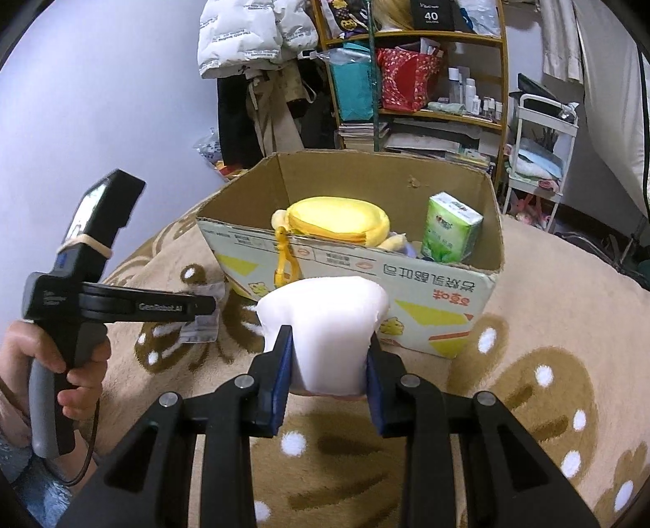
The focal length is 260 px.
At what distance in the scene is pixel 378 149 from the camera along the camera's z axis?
0.872 m

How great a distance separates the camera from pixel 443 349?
0.189 metres

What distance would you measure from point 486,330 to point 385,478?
16.3cm

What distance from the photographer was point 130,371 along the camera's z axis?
0.235 meters

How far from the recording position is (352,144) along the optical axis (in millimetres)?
1006

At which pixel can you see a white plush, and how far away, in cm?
(328, 320), 11.3 cm

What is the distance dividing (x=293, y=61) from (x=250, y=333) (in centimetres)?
112.4

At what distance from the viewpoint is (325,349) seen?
10.6cm

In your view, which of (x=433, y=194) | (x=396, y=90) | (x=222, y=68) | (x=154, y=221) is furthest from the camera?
(x=154, y=221)

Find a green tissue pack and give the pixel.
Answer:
[449, 226]

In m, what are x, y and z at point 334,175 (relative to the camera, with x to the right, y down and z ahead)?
(0.011, -0.102, 0.285)

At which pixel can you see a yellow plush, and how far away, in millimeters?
(336,217), 196 millimeters

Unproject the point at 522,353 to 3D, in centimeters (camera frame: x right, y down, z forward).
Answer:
(18.7, 8.4, 17.8)

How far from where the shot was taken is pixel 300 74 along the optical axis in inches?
36.25

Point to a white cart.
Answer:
(539, 158)

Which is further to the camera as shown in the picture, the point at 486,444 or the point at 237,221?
the point at 237,221

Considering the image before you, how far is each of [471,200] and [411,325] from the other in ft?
0.488

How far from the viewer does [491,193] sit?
0.176m

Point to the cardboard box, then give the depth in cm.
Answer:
(443,283), 14.0 cm

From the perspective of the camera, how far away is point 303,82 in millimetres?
949

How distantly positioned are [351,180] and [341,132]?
850mm

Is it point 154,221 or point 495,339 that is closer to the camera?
point 495,339
